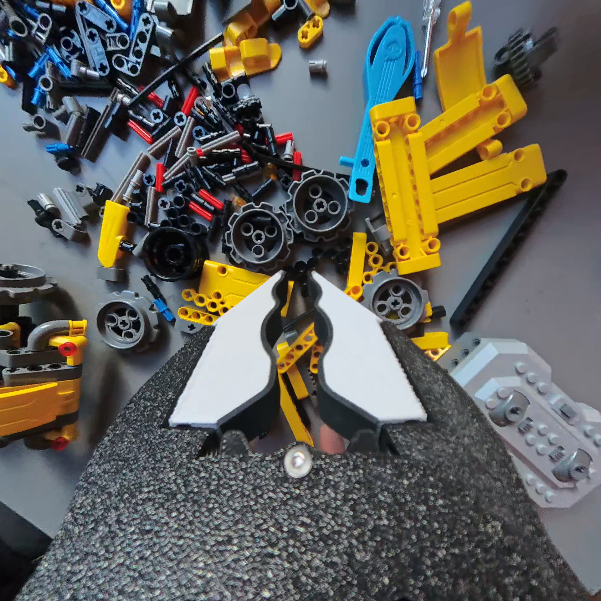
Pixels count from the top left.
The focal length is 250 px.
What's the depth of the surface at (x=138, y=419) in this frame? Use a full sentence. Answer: Relative to the camera, the surface at (x=138, y=419) sits at a depth of 6.3 centimetres.
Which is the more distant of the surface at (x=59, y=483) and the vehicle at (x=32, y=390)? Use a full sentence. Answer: Between the surface at (x=59, y=483) and the vehicle at (x=32, y=390), the more distant from the lens is the surface at (x=59, y=483).
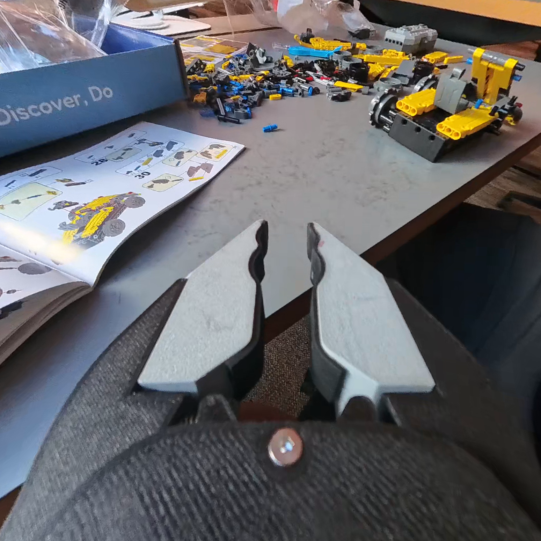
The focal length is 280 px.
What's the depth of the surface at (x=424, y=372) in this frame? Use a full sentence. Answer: Relative to the camera, the surface at (x=424, y=372) sits at a depth of 6.6 centimetres.
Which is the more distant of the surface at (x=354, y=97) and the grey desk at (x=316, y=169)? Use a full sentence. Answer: Between the surface at (x=354, y=97) and the grey desk at (x=316, y=169), the more distant from the lens is the surface at (x=354, y=97).
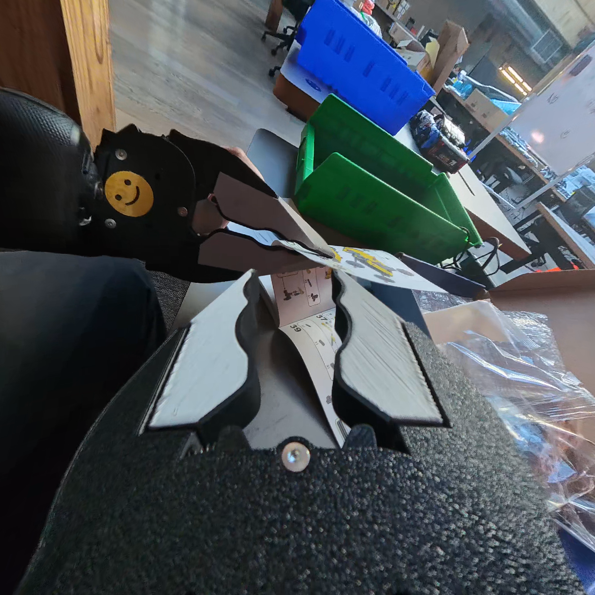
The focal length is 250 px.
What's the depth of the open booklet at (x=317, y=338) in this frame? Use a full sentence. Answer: Relative to the camera, the open booklet at (x=317, y=338) sits at a depth of 25.5 centimetres.
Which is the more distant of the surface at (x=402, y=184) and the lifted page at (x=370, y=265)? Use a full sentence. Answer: Between the surface at (x=402, y=184) and the lifted page at (x=370, y=265), the more distant from the lens is the surface at (x=402, y=184).
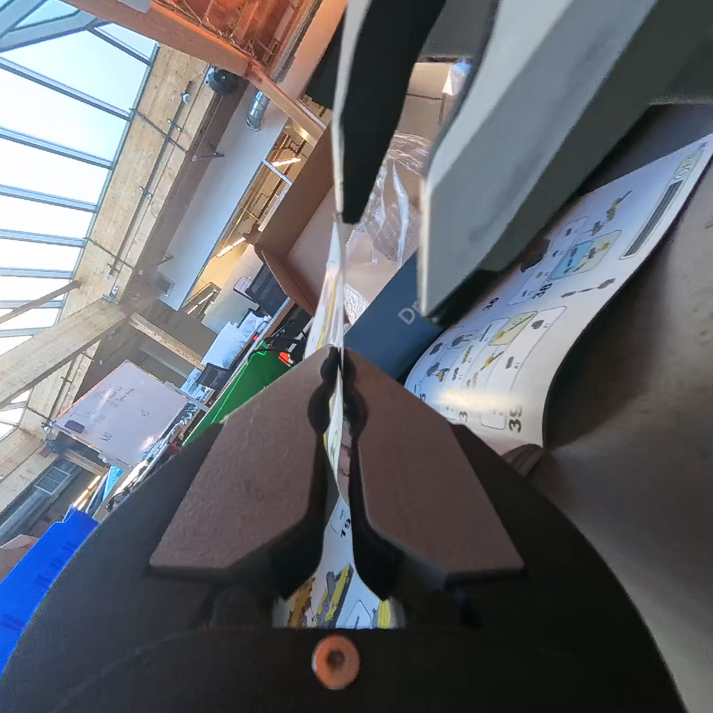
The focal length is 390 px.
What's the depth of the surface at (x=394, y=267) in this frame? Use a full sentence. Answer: Relative to the camera, the surface at (x=394, y=267) sits at a depth of 32.8 centimetres.
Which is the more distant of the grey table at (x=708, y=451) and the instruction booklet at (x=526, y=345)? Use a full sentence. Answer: Between the grey table at (x=708, y=451) and the instruction booklet at (x=526, y=345), the more distant from the lens is the instruction booklet.
